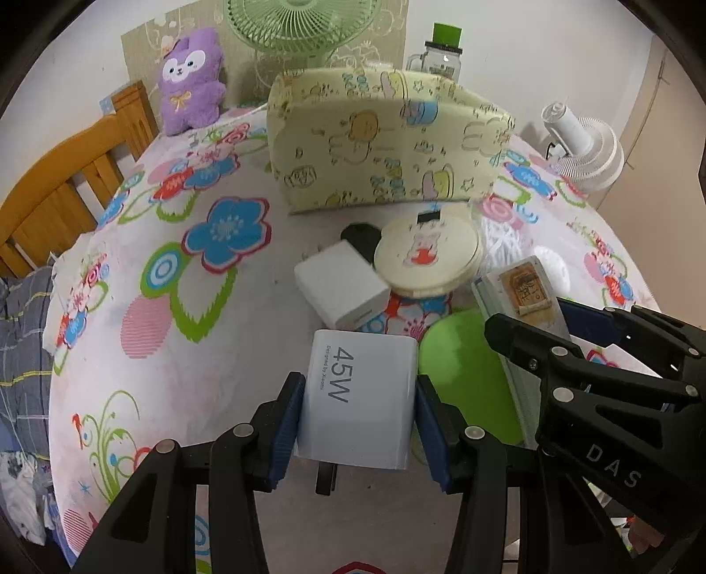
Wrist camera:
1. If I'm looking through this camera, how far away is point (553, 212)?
The depth is 24.9 centimetres.
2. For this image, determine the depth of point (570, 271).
The camera is 20.2 centimetres from point (570, 271).
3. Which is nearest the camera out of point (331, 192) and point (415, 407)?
Going with point (415, 407).
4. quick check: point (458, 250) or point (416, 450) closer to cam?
It's point (416, 450).
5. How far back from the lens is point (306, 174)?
It's roughly 18.1 centimetres from the lens.
